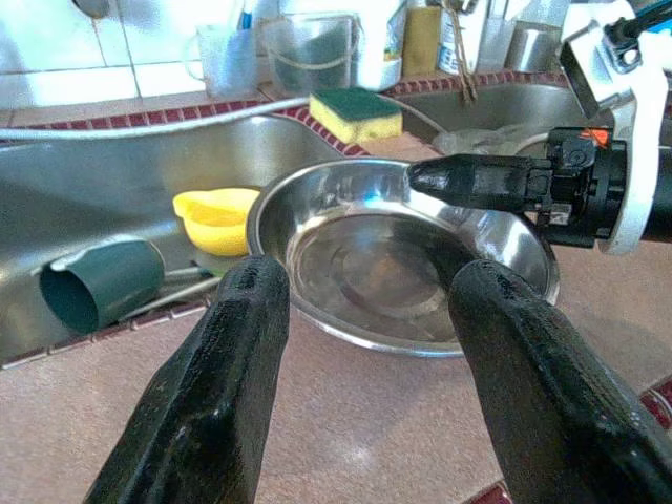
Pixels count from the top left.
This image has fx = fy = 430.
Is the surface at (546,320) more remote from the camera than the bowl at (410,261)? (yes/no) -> No
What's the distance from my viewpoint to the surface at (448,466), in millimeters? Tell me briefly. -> The range from the camera to the surface at (448,466) is 175 mm.
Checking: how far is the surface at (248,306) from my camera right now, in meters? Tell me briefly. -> The camera is separated from the surface at (248,306) by 0.08 m.
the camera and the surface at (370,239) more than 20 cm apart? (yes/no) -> Yes
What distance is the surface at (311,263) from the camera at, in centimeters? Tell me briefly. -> The camera sees the surface at (311,263) at a depth of 25 cm.
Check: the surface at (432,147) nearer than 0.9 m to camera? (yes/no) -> Yes
